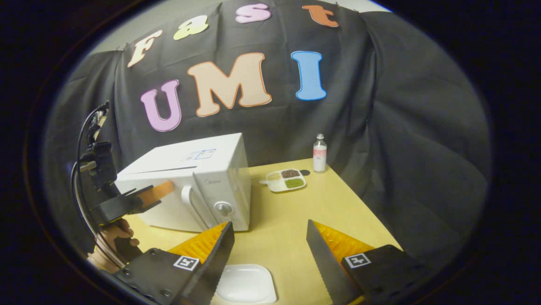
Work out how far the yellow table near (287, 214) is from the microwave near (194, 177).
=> 0.320 meters.
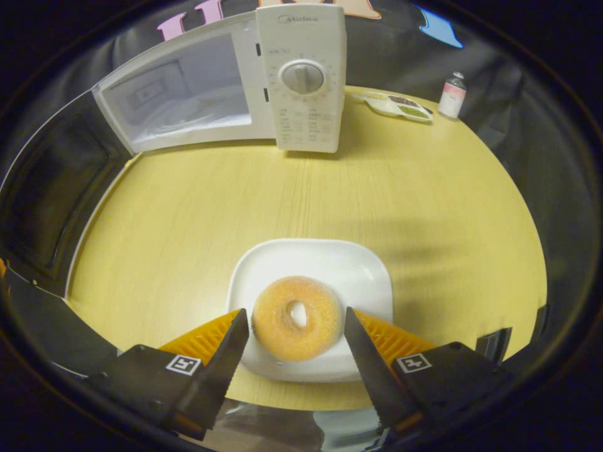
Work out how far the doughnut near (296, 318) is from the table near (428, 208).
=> 0.206 meters.
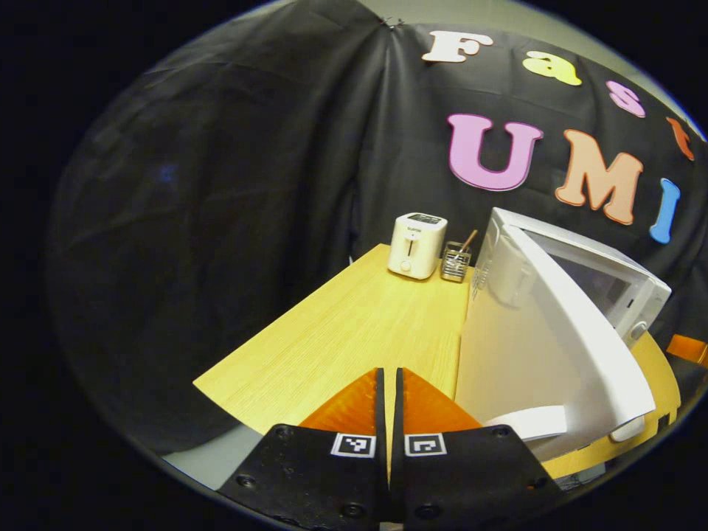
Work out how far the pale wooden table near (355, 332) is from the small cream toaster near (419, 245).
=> 0.307 meters.
